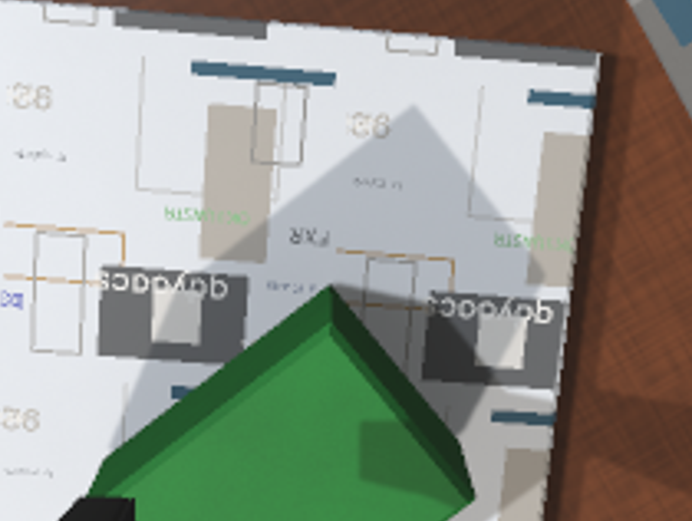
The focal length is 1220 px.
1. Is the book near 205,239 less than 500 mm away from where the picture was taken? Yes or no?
Yes
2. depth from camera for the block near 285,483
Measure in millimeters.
214
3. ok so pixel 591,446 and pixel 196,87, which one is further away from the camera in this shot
pixel 591,446
